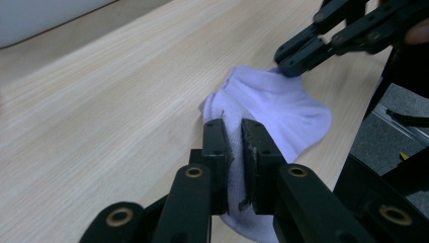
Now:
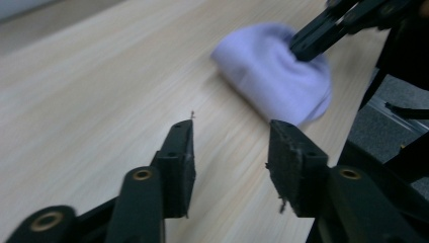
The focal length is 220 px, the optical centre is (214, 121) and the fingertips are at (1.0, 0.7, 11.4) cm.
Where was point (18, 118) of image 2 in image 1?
[34, 142]
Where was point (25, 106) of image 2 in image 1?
[41, 130]
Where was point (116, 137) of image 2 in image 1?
[125, 162]
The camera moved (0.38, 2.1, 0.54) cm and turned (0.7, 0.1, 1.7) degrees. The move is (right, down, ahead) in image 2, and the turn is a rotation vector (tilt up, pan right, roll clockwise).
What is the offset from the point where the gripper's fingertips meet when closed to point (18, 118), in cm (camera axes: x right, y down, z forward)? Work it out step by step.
In image 1: (34, 142)
Lens distortion: small
Corrected for the turn = (34, 142) rotated by (-0.7, -0.1, -1.7) degrees = (34, 150)
Disparity in y = 150 - 118 = 32 px
Pixels from centre = 150 - 121 = 29 px
Depth = (focal length × move down - pixels from centre × move ahead) / disparity = (220 × 2.1 - 29 × 0.54) / 32 = (462 - 15.66) / 32 = 446.34 / 32 = 13.9 cm
Right of the camera = (x - centre x) × depth / focal length = (18 - 214) × 13.9 / 220 = -12.4 cm
Down from the camera = (y - centre y) × depth / focal length = (118 - 121) × 13.9 / 220 = -0.2 cm
From the fingertips = (right, down, depth) - fingertips = (-12.4, -0.2, 13.9) - (1.0, 0.7, 11.4) = (-13.4, -0.9, 2.5) cm
Between the fingers? no
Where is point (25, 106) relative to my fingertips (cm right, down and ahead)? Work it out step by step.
In image 1: (41, 130)
Lens distortion: small
Corrected for the turn = (41, 130) rotated by (-0.7, -0.1, -1.7) degrees = (41, 138)
Disparity in y = 138 - 106 = 32 px
Pixels from centre = 138 - 121 = 17 px
Depth = (focal length × move down - pixels from centre × move ahead) / disparity = (220 × 2.1 - 17 × 0.54) / 32 = (462 - 9.18) / 32 = 452.82 / 32 = 14.2 cm
Right of the camera = (x - centre x) × depth / focal length = (25 - 214) × 14.2 / 220 = -12.2 cm
Down from the camera = (y - centre y) × depth / focal length = (106 - 121) × 14.2 / 220 = -1.0 cm
From the fingertips = (right, down, depth) - fingertips = (-12.2, -1.0, 14.2) - (1.0, 0.7, 11.4) = (-13.2, -1.7, 2.8) cm
Between the fingers? no
